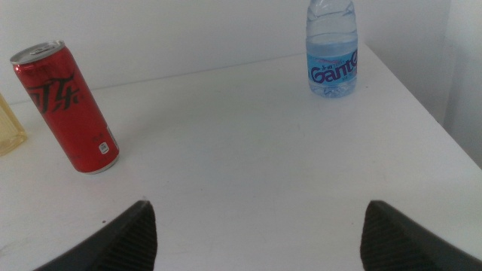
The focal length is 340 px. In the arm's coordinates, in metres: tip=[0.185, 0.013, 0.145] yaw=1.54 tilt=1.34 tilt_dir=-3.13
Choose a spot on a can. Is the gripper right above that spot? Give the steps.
Can: pixel (68, 105)
Where the gripper would land: below the picture
Offset right in the picture ≈ -0.203 m
Offset up in the picture ≈ 0.239 m
Picture right, in the arm's axes = (cos(yaw), sin(yaw)) = (cos(1.54), sin(1.54)) = (0.031, 1.000)
Picture up, in the arm's axes = (-sin(yaw), cos(yaw)) = (-1.000, 0.031)
Move = offset right × picture right + offset up × picture up = -0.203 × (0.031, 1.000) + 0.239 × (-1.000, 0.031) = (-0.245, -0.196) m
Goal = tip + move = (0.185, 0.013) + (-0.245, -0.196) = (-0.060, -0.183) m
Distance to move = √((-0.245)² + (-0.196)²) = 0.314 m
Lined up (within 0.02 m)? 0.314 ≥ 0.02, so no
